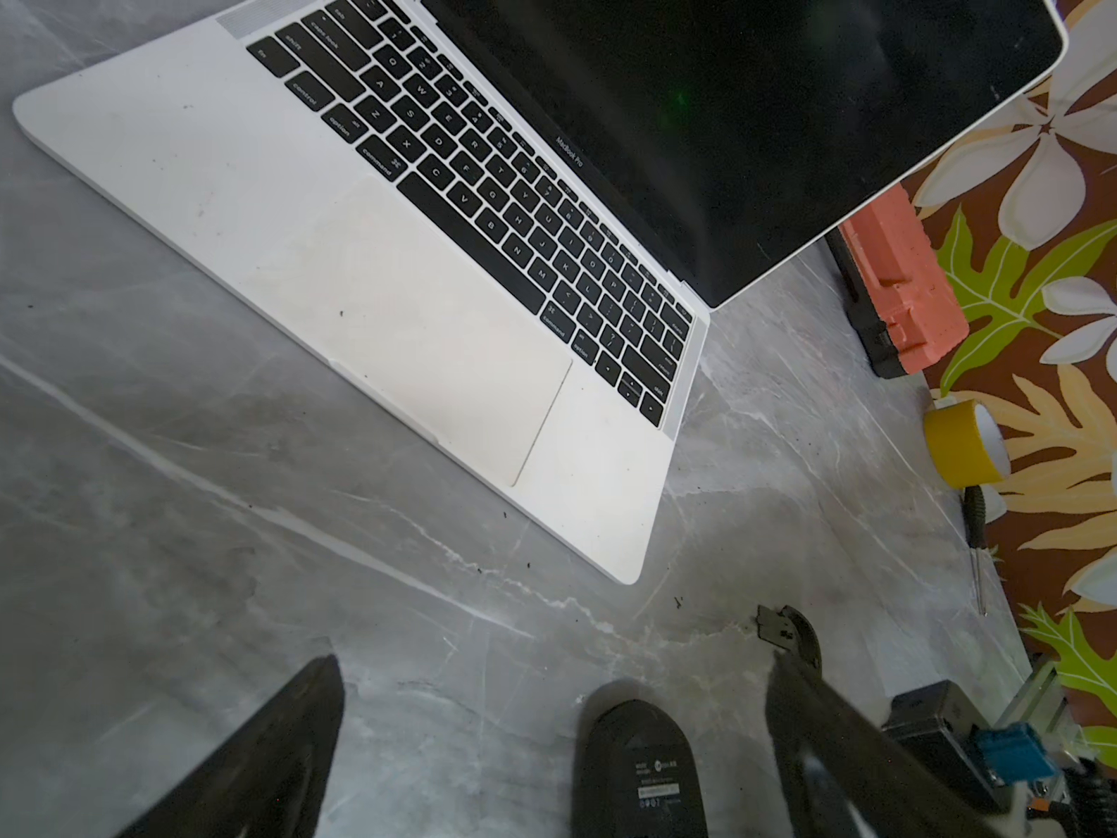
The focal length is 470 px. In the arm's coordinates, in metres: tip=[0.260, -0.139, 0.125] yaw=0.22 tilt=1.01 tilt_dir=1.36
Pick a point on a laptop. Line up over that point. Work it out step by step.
Laptop: pixel (486, 191)
Spot straight below the gripper: (386, 664)
Gap right in the picture: about 0.020 m
Gap up in the picture: about 0.226 m
Picture right, in the arm's axes = (cos(yaw), sin(yaw)) = (cos(0.22), sin(0.22)) = (0.976, 0.218)
Picture up, in the arm's axes = (-sin(yaw), cos(yaw)) = (-0.218, 0.976)
Move = gap right * picture right + gap up * picture up = 0.020 * (0.976, 0.218) + 0.226 * (-0.218, 0.976) = (-0.030, 0.225) m
Goal = tip + move = (0.260, -0.139) + (-0.030, 0.225) = (0.230, 0.086) m
Length of the move = sqrt((-0.030)^2 + 0.225^2) = 0.227 m
Lined up already (within 0.02 m)? 0.227 >= 0.02, so no
